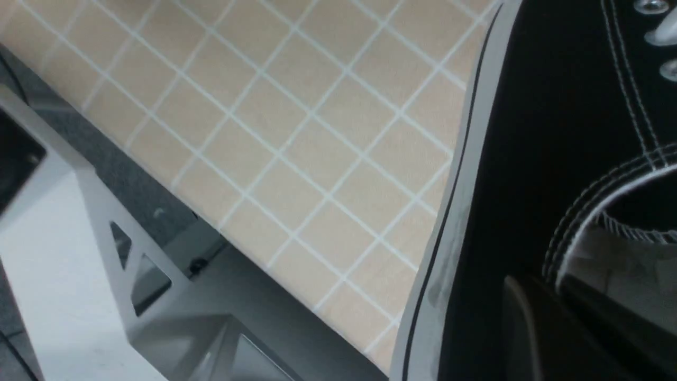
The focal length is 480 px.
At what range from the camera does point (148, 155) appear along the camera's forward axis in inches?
14.81

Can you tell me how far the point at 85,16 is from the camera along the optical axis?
377 mm

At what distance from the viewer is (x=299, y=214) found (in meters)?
0.355

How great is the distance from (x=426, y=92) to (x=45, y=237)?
12.96 inches

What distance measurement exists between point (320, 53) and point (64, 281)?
294mm

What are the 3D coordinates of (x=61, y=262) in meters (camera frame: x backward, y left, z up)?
(-0.409, 0.243, -0.054)

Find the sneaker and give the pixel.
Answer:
(528, 159)

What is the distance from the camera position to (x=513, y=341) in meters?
0.089

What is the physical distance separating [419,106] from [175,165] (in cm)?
19.1

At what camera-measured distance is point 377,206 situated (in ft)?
1.127

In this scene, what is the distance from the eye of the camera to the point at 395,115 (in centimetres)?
33.6

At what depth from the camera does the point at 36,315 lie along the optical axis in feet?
1.406

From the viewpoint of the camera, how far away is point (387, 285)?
34.8cm

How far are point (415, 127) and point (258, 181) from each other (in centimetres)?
12.3

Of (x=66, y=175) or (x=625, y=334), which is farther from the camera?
(x=66, y=175)

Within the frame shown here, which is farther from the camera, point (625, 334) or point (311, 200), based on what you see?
point (311, 200)

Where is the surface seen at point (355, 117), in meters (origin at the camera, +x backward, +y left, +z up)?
(-0.342, -0.005, 0.058)
